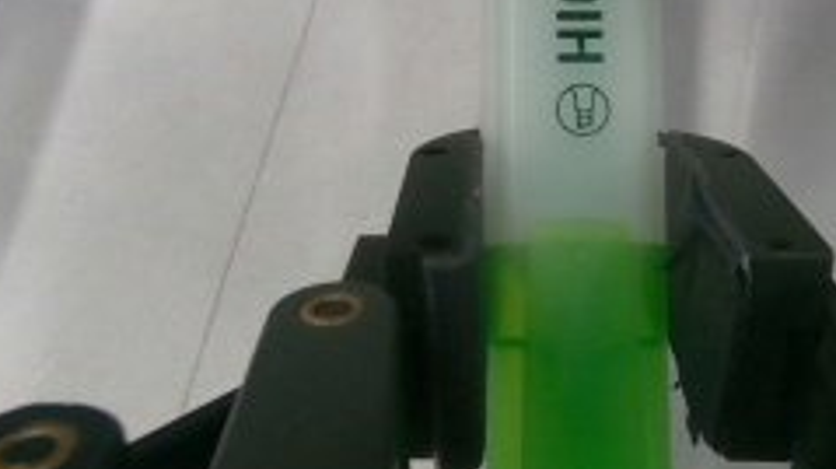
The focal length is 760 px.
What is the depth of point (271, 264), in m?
0.150
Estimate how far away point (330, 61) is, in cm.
16.0
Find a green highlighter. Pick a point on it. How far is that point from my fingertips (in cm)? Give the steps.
Where the fingertips would meet: at (555, 236), depth ≈ 10.8 cm
Green highlighter: at (575, 225), depth ≈ 9.0 cm
Ahead = object depth - fingertip depth = 9.0 - 10.8 = -1.8 cm
Right of the fingertips ≈ 0.2 cm
Down from the fingertips ≈ -0.1 cm
Total distance = sqrt(ahead^2 + right^2 + down^2) = sqrt((-1.8)^2 + 0.2^2 + (-0.1)^2) = 1.8 cm
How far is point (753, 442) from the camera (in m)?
0.086
